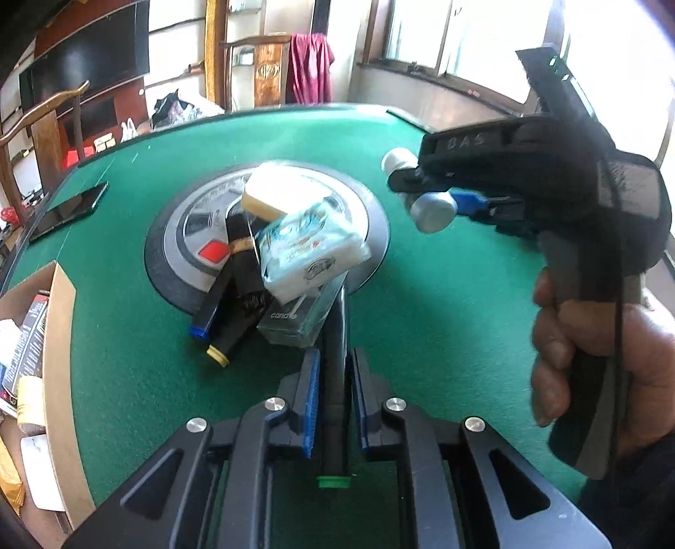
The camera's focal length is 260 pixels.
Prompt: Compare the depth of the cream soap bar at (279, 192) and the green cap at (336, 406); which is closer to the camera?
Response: The closer one is the green cap.

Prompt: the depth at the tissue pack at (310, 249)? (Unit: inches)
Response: The camera is 5.7 inches from the tissue pack at (310, 249).

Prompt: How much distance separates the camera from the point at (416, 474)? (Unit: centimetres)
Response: Its depth is about 4.9 centimetres.

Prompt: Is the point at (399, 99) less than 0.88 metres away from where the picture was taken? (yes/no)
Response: no

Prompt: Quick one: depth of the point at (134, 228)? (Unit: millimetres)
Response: Roughly 213 millimetres from the viewpoint.

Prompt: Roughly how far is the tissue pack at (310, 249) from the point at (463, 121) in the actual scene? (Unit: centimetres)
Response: About 136.5 centimetres apart.

